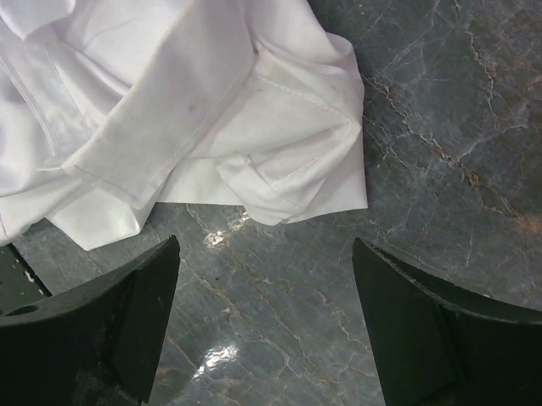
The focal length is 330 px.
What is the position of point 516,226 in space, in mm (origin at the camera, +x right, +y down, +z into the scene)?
(152, 14, 205)

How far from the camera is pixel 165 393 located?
1.019ft

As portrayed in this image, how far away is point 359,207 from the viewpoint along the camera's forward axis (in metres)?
0.216

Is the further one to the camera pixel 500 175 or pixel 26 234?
pixel 26 234

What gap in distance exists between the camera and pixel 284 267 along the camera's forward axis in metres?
0.246

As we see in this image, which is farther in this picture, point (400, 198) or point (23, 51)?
point (400, 198)

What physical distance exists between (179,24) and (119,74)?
68mm

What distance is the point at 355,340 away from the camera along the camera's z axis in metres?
0.251

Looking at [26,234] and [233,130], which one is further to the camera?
[26,234]

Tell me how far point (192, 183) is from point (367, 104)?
0.429 ft

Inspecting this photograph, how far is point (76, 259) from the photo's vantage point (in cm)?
28.6

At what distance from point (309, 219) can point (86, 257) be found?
0.196 metres

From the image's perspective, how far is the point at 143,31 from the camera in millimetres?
175

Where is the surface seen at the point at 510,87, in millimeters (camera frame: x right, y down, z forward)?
(135, -65, 185)

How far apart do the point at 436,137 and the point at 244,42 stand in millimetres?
126

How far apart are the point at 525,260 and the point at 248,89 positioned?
0.201 metres

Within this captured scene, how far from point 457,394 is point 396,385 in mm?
32

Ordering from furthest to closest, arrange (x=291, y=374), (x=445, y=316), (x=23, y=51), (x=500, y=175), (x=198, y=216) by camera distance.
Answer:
(x=291, y=374)
(x=198, y=216)
(x=500, y=175)
(x=23, y=51)
(x=445, y=316)

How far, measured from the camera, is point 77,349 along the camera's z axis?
0.070 m

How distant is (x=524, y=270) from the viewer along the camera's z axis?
0.211 metres

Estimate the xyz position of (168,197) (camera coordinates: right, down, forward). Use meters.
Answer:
(-0.077, -0.004, 0.248)

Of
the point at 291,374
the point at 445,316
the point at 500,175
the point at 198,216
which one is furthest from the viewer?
the point at 291,374

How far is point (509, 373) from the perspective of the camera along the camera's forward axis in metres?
0.057
